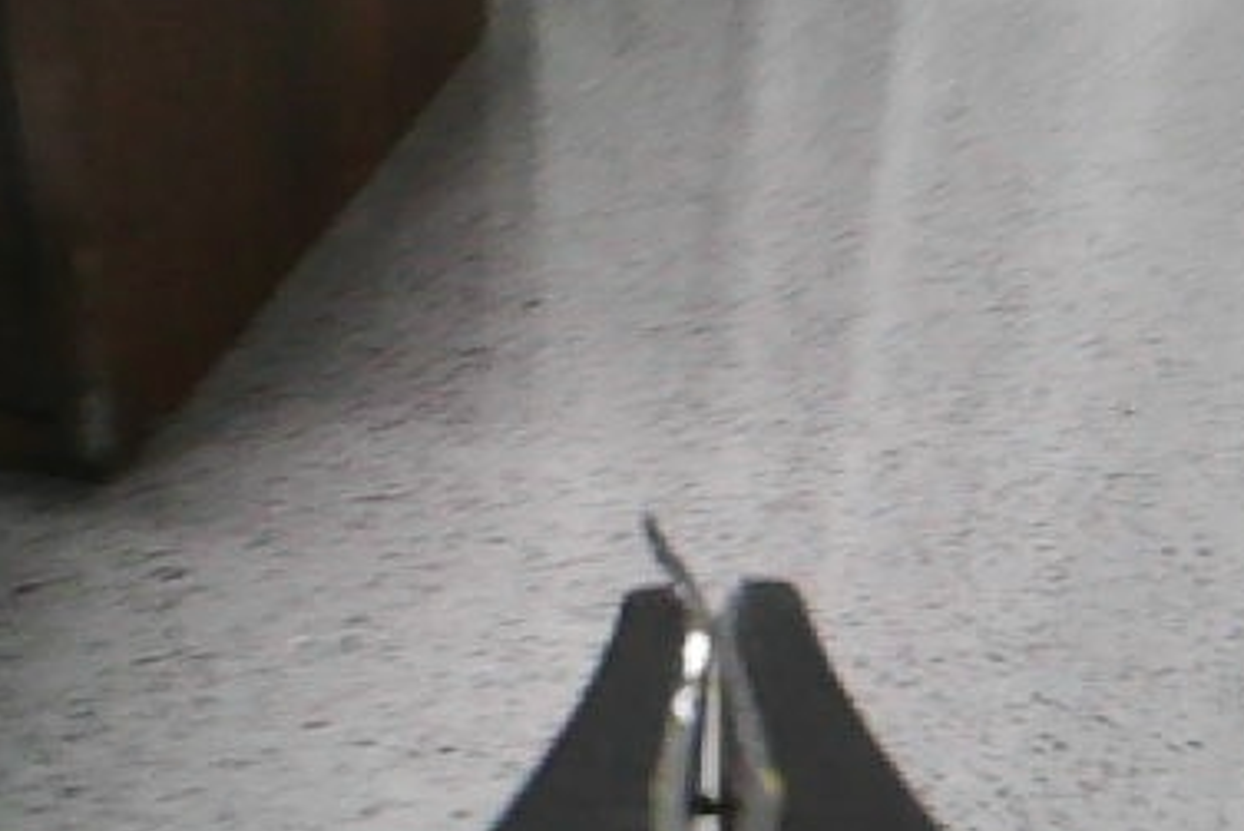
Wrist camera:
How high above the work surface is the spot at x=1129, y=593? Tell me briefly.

Its height is 0.0 centimetres.

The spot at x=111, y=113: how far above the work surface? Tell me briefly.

Its height is 8.0 centimetres.

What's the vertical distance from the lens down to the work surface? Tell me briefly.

It's 22.0 centimetres up.

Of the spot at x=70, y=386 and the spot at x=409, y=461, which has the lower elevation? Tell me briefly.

It's the spot at x=409, y=461.

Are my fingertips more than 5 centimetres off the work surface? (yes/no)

yes

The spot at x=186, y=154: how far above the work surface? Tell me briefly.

Its height is 5.9 centimetres.

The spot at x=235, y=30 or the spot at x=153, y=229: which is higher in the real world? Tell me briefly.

It's the spot at x=235, y=30.

